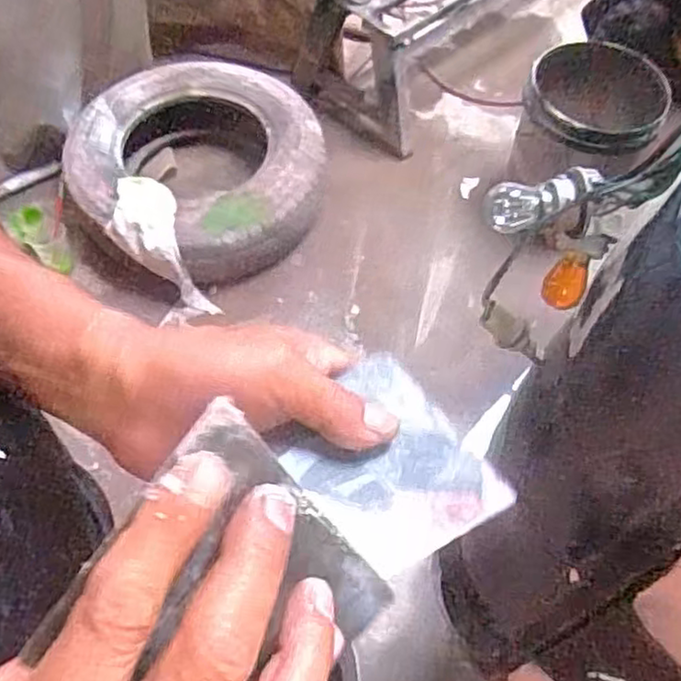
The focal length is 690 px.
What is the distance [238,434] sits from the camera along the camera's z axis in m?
0.21

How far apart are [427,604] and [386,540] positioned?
101.9cm

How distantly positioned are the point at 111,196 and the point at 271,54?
2.607 ft

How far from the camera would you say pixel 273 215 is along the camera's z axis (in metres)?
1.58

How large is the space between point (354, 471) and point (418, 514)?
3.2 cm

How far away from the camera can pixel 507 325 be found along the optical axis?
40.6cm

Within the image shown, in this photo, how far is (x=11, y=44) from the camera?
1598 mm

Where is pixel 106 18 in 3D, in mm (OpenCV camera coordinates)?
(-631, -868, 1866)

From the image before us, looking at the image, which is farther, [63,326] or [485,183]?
[485,183]

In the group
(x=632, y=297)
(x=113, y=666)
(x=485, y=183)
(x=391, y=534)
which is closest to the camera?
(x=113, y=666)

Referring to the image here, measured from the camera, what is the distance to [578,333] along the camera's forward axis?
35.8 cm

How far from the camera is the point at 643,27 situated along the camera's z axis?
180.9 centimetres

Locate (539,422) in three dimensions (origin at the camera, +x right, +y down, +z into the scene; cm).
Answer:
(11.1, 4.6, 38.6)

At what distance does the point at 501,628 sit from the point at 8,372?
0.43 meters

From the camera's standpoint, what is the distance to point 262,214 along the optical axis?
5.147 ft

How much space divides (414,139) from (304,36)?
427 millimetres

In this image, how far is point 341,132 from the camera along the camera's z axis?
6.692ft

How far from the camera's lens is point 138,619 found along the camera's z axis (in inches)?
7.16

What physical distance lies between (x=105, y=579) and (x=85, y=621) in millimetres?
11

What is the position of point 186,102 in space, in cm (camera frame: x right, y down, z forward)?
(-38.9, -60.3, 174.9)

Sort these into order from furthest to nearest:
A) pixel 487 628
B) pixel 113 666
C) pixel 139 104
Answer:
pixel 139 104
pixel 487 628
pixel 113 666

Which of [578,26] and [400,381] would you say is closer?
[400,381]

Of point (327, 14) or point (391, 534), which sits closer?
point (391, 534)
